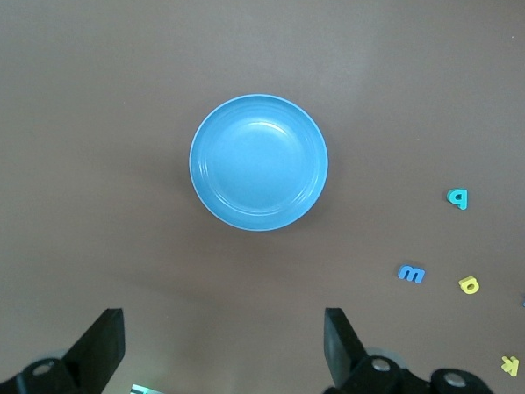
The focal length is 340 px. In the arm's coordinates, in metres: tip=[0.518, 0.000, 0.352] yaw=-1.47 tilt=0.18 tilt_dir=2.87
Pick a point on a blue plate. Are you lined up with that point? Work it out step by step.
Blue plate: at (258, 156)
Going straight down, the gripper lands at: (255, 169)
Error right in the image ≈ 0.005 m
Error up in the image ≈ 0.018 m
Image right, in the arm's axes = (cos(yaw), sin(yaw)) = (cos(-1.47), sin(-1.47)) = (0.101, -0.995)
Image up, in the arm's axes = (-sin(yaw), cos(yaw)) = (0.995, 0.101)
Move = error right × image right + error up × image up = 0.005 × (0.101, -0.995) + 0.018 × (0.995, 0.101) = (0.018, -0.003) m
Goal = tip + move = (0.518, 0.000) + (0.018, -0.003) = (0.536, -0.003) m
Length of the move = √(0.018² + (-0.003)²) = 0.018 m
Lined up (within 0.02 m)? 0.018 < 0.02, so yes
